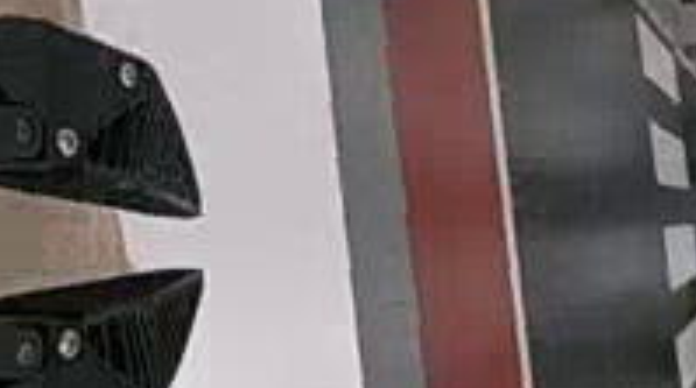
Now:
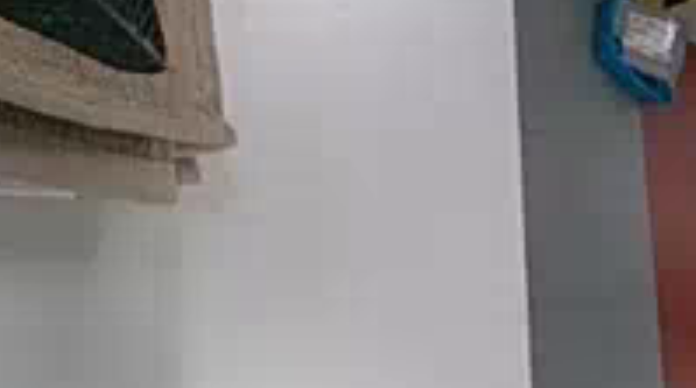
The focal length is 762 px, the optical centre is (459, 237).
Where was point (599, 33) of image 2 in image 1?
out of view
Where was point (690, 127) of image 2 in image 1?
[424, 6]
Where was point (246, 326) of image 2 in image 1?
[156, 6]
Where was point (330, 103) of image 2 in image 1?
out of view
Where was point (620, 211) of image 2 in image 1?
[364, 79]
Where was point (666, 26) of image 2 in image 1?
out of view
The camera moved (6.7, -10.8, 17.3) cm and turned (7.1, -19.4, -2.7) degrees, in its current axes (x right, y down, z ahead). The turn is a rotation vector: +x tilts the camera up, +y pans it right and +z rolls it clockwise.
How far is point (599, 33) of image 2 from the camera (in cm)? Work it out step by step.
In image 1: out of view, so can't triangulate
Depth by eye ~ 203.7 cm
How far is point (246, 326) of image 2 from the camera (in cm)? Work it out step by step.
In image 1: (156, 6)
Lens distortion: small
Without the rotation = (156, 6) rotated by (-7.1, 19.4, 2.7) degrees = (441, 112)
Shift in y = 112 - 326 = -214 px
Pixels from centre = 112 - 237 = -125 px
Depth = (focal length * move down - pixels from centre * move ahead) / shift = (762 * (-10.8) - (-125) * 17.3) / (-214) = (-8229.6 - (-2162.5)) / (-214) = -6067.1 / (-214) = 28.4 cm
